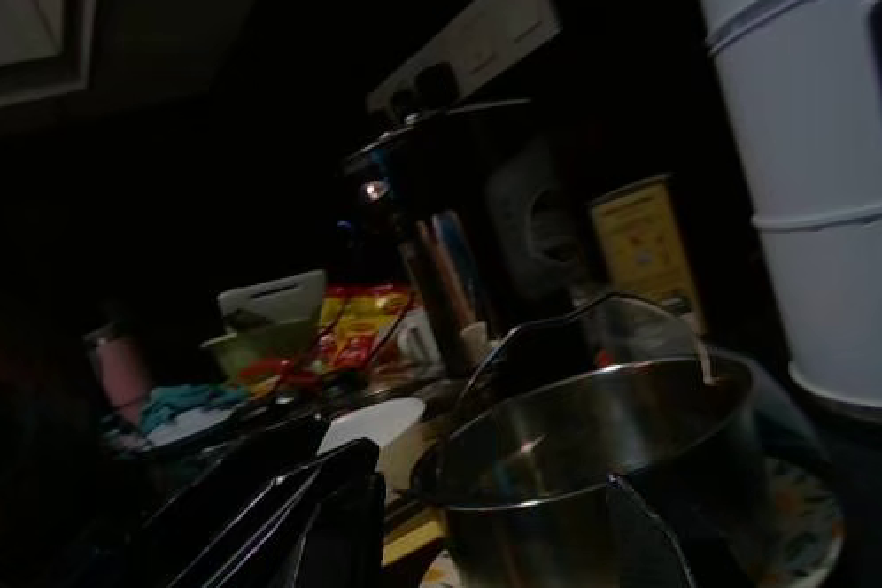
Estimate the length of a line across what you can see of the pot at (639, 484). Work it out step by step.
Physical span ≈ 12.7 cm
Opposite edges: (461, 570), (753, 430)
Apparent span = √((753 - 461)² + (570 - 430)²) = 324 px
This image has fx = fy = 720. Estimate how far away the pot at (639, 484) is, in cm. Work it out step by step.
Depth = focal length · physical span / apparent span = 720 · 12.7 / 324 = 28.2 cm
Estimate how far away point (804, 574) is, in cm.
25.9
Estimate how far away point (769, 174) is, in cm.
37.9
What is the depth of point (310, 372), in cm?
107.3
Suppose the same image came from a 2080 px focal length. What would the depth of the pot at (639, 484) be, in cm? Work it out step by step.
Depth = focal length · physical span / apparent span = 2080 · 12.7 / 324 = 81.5 cm
